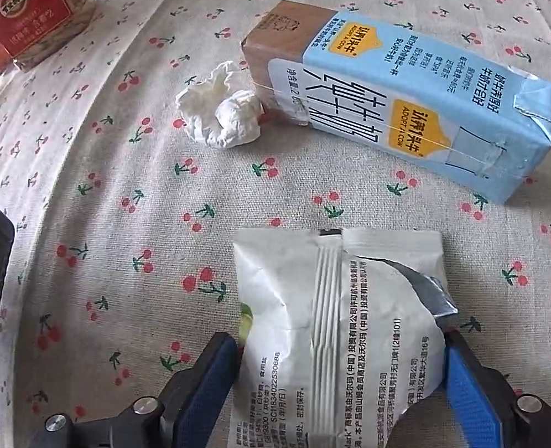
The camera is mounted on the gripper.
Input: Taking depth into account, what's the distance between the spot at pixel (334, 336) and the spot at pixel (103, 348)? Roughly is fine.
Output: I get 10 cm.
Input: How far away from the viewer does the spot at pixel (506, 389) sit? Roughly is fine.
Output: About 7 cm from the camera.
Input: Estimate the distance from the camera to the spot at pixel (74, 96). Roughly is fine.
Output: 20 cm, roughly.
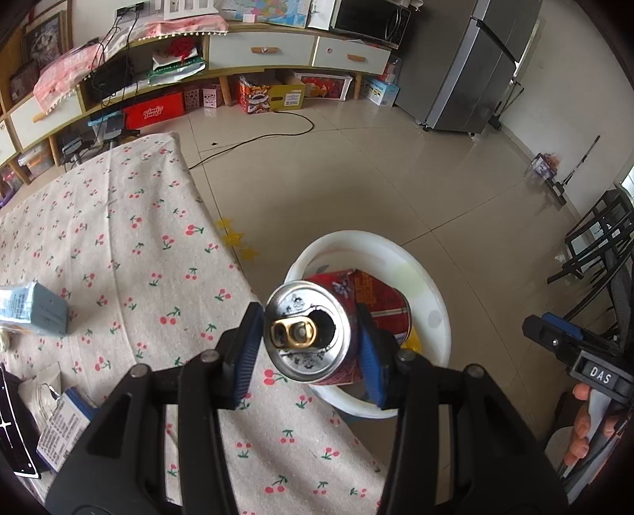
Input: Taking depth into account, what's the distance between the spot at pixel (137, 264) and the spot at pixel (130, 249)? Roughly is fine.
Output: I get 2 cm.
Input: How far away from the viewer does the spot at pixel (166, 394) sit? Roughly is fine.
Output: About 6 cm from the camera.
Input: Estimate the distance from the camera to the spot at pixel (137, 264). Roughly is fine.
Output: 18 cm, roughly.
